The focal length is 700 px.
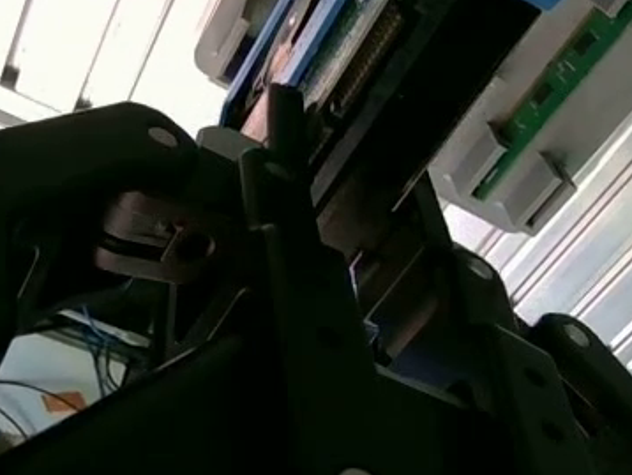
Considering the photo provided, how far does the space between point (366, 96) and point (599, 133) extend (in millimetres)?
272

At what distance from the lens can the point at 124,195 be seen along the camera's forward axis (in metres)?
0.10

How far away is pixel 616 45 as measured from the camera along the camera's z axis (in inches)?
13.31

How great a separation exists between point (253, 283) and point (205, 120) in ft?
0.94

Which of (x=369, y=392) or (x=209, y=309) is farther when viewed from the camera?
(x=209, y=309)

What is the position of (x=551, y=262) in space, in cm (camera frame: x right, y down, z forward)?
(13.9, 1.4, 41.9)

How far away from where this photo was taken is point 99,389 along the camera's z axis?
1428 millimetres

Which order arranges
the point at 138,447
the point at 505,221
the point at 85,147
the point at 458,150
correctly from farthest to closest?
the point at 505,221 → the point at 458,150 → the point at 85,147 → the point at 138,447

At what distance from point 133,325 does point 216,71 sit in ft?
3.21

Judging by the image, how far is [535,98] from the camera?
34.4 cm

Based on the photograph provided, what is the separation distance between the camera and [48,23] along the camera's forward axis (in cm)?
33.5

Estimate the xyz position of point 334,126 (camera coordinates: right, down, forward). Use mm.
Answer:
(4, -22, 137)

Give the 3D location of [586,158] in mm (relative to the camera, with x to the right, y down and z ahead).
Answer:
(142, -42, 372)

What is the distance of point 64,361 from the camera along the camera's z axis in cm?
139.0

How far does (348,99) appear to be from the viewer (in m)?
0.14

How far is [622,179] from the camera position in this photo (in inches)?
15.28

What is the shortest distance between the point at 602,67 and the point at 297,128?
0.27 metres

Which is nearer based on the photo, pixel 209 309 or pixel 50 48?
pixel 209 309

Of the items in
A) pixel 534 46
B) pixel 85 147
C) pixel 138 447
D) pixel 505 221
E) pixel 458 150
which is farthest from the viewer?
pixel 505 221

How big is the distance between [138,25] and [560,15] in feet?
0.67

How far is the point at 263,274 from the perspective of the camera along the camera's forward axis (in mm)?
91

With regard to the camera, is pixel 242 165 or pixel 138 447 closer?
pixel 138 447
